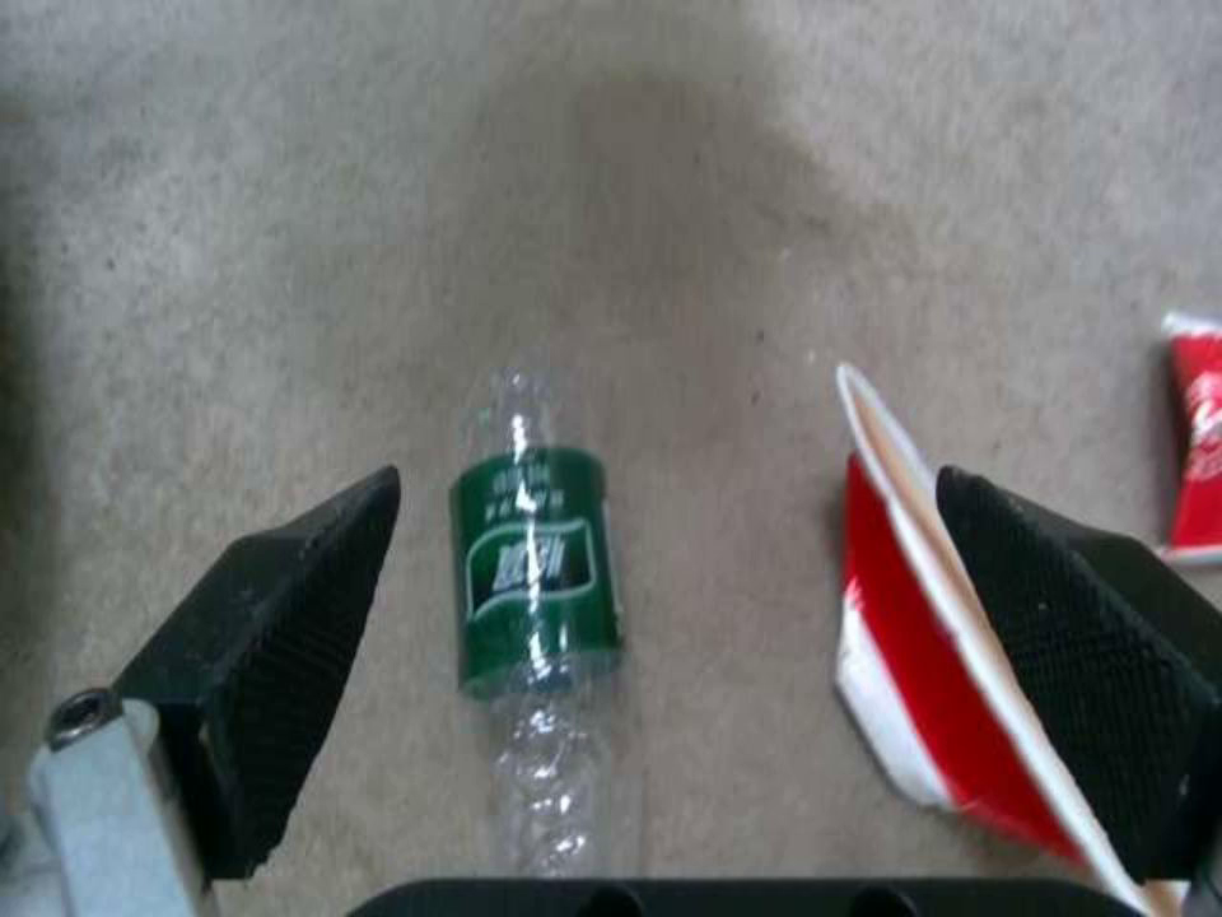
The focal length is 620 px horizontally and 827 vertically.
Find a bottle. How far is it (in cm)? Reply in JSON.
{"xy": [541, 625], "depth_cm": 20.4}
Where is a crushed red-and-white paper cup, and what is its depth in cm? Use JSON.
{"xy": [927, 683], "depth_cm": 23.4}
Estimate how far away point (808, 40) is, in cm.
39.1
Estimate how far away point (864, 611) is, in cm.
25.2
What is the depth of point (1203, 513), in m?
0.276
